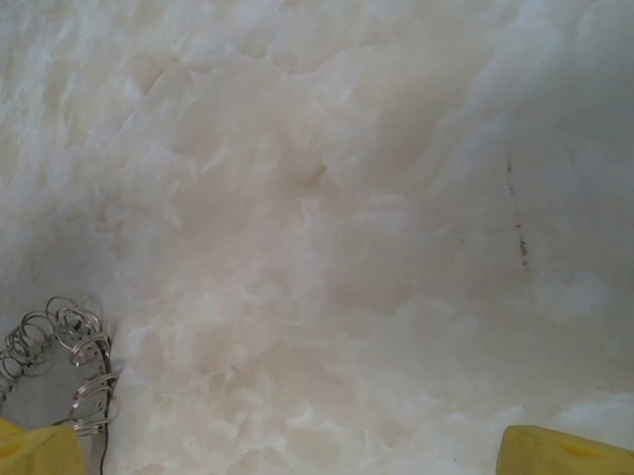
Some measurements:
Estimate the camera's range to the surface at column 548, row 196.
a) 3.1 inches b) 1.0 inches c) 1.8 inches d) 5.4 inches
d)
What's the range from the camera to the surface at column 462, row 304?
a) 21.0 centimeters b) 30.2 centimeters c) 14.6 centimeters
c)
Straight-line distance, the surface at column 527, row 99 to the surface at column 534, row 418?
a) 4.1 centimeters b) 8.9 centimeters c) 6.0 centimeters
b)
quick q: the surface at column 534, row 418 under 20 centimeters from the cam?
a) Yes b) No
a)
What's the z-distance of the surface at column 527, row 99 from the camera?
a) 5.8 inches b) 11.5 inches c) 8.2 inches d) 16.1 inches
a)
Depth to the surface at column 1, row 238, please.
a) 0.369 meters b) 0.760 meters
a)
